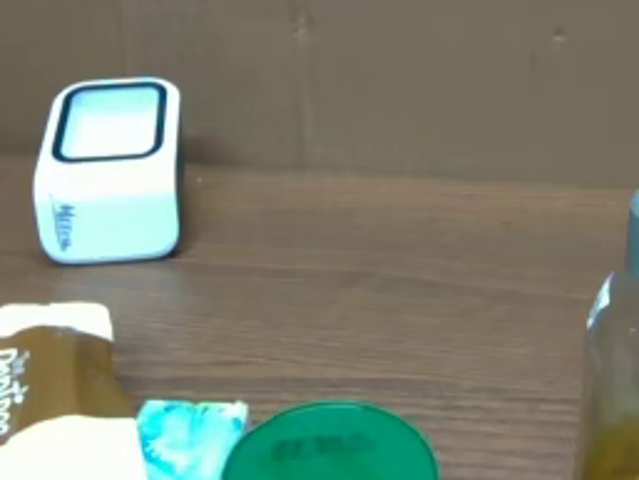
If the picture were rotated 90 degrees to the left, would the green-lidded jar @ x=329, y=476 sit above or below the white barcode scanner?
above
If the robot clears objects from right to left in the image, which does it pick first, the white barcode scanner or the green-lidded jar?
the green-lidded jar
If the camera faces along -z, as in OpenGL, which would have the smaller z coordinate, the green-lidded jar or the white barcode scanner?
the white barcode scanner
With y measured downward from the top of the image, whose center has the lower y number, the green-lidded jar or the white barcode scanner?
the white barcode scanner
